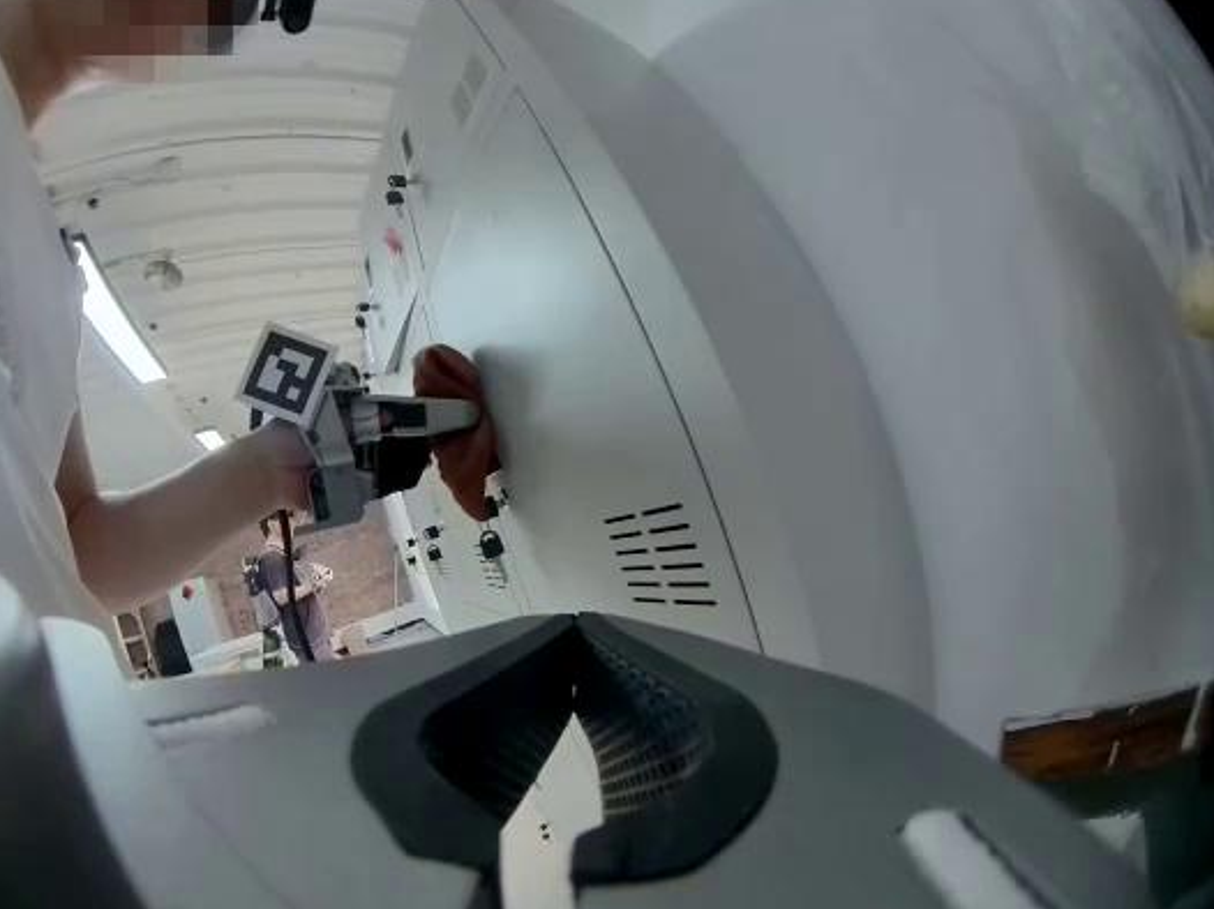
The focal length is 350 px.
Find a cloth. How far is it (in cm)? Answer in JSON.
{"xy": [467, 455], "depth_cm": 29.4}
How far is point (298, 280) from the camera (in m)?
1.736
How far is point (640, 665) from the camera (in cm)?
7.3
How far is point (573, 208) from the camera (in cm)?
18.1
